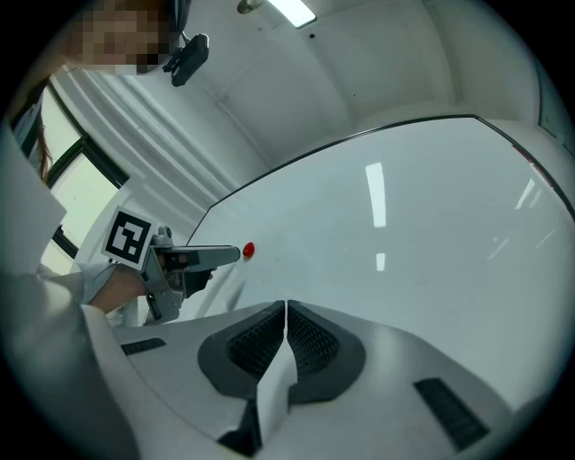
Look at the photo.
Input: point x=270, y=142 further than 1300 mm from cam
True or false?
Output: true
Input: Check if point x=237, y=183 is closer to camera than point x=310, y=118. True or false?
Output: true
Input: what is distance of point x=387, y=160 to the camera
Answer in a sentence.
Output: The scene depth at point x=387, y=160 is 193 mm.
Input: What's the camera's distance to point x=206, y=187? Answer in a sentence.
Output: The estimated depth of point x=206, y=187 from the camera is 1083 mm.
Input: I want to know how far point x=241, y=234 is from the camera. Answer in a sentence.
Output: The range from the camera to point x=241, y=234 is 325 mm.
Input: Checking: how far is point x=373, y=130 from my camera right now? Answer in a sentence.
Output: The distance from the camera to point x=373, y=130 comes out to 276 mm.
